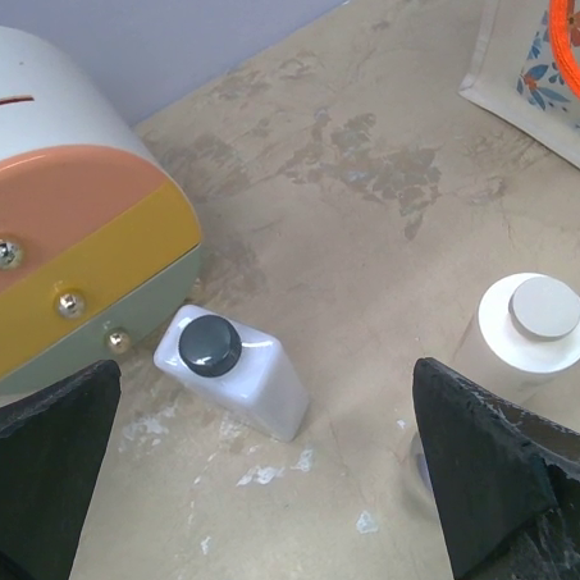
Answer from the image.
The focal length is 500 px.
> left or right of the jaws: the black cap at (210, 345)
left
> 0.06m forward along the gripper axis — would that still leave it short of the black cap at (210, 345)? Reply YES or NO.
YES
